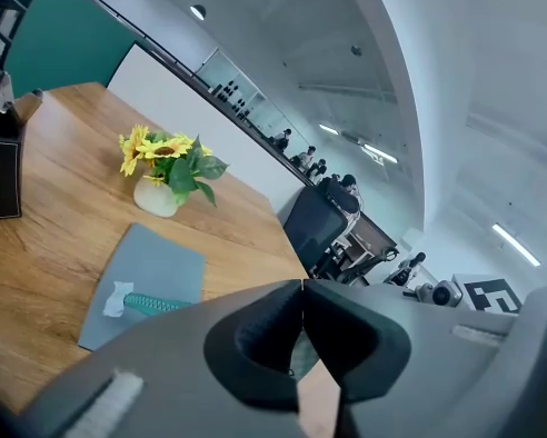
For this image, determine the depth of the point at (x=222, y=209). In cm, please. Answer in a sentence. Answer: The point at (x=222, y=209) sits 56.0 centimetres from the camera.
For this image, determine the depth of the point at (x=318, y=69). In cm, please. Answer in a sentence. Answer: The point at (x=318, y=69) sits 308.8 centimetres from the camera.
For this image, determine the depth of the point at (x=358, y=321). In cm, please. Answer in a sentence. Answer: The point at (x=358, y=321) sits 6.2 centimetres from the camera.
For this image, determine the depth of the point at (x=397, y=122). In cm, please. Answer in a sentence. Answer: The point at (x=397, y=122) sits 260.9 centimetres from the camera.
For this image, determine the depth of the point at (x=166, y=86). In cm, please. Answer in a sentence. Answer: The point at (x=166, y=86) sits 49.4 centimetres from the camera.
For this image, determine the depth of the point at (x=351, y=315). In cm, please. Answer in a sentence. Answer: The point at (x=351, y=315) sits 6.6 centimetres from the camera.
